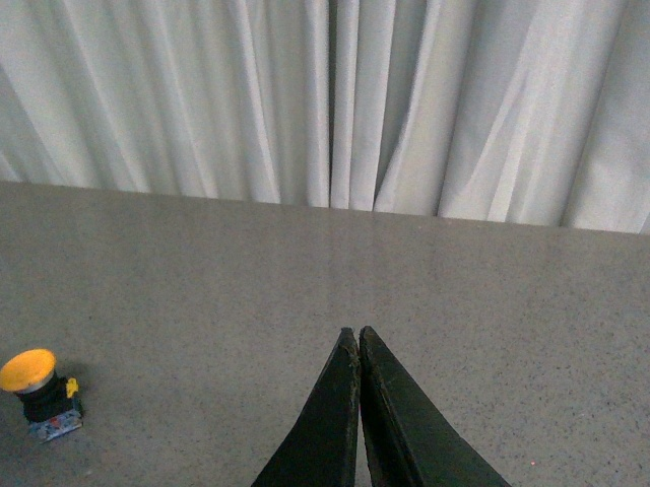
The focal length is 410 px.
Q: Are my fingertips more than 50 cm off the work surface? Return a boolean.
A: False.
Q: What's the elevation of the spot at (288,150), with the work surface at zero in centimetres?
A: 9.2 cm.
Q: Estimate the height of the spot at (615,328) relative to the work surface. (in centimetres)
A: 0.0 cm.
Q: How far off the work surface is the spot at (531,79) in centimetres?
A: 21.9 cm.
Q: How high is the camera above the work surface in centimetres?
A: 30.7 cm.
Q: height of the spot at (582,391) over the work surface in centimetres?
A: 0.0 cm.
